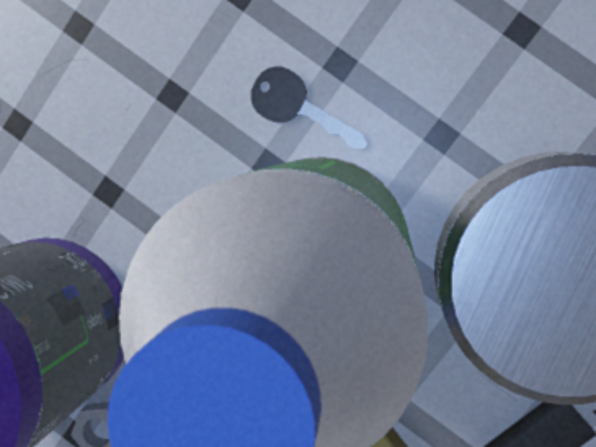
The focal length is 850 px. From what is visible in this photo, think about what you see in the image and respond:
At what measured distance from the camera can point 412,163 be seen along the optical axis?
325 mm

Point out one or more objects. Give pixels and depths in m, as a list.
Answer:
- key [294,103]: 0.324 m
- nut [87,434]: 0.342 m
- bottle [240,374]: 0.118 m
- plug [538,444]: 0.321 m
- can [570,276]: 0.289 m

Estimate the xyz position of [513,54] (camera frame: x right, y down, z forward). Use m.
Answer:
(0.077, -0.061, 0.318)

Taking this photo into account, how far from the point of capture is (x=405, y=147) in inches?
12.78

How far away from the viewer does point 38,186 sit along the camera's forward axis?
34.0 cm

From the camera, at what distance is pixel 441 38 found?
0.319m

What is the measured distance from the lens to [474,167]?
1.059 feet

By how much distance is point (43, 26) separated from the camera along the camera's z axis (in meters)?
0.333

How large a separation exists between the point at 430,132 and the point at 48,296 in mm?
151

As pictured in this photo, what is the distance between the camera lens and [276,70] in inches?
12.74

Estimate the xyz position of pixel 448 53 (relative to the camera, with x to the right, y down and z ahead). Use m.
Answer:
(0.054, -0.062, 0.320)

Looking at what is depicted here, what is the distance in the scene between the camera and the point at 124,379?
12.0cm
